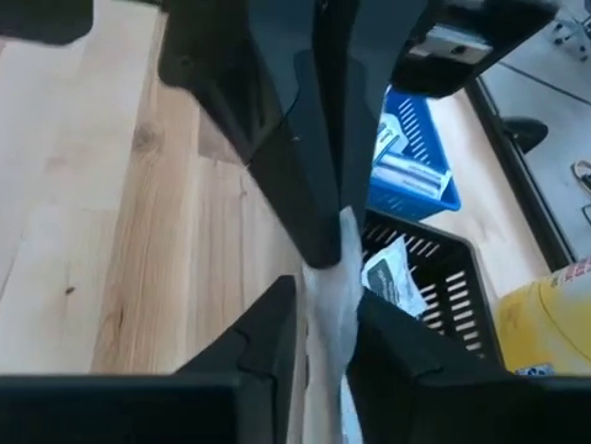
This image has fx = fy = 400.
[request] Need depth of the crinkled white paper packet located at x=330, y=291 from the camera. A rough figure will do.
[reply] 9 cm.
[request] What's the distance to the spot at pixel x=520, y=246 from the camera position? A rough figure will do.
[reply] 40 cm.
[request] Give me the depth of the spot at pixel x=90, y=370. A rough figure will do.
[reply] 18 cm.
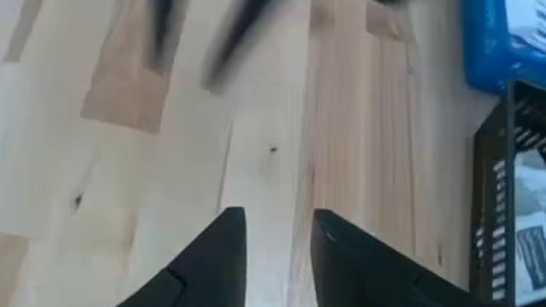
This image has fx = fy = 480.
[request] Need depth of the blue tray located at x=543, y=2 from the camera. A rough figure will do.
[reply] 36 cm.
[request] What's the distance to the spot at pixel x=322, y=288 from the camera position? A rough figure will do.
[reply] 10 cm.
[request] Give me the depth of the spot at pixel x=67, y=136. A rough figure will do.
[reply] 26 cm.
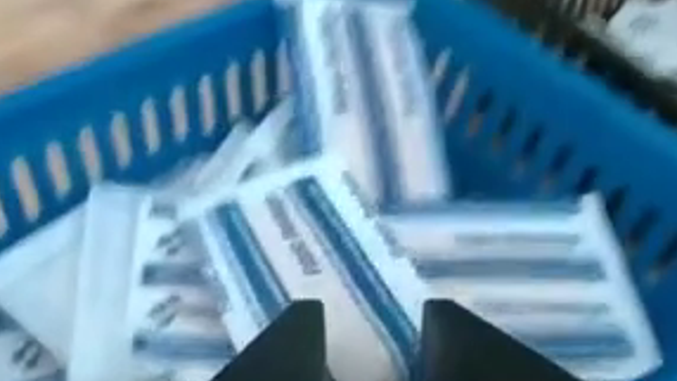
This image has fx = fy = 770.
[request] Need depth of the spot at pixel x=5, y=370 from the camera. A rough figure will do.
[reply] 14 cm.
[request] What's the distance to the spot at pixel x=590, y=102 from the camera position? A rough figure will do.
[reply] 16 cm.
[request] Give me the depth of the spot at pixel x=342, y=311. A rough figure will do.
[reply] 13 cm.
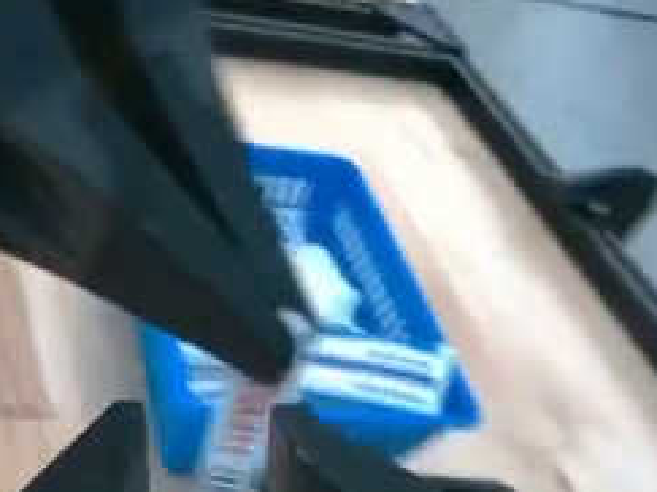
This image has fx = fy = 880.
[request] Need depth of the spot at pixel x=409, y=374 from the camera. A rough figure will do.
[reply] 33 cm.
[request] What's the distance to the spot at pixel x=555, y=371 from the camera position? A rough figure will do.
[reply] 46 cm.
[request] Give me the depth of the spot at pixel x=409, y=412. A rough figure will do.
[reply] 31 cm.
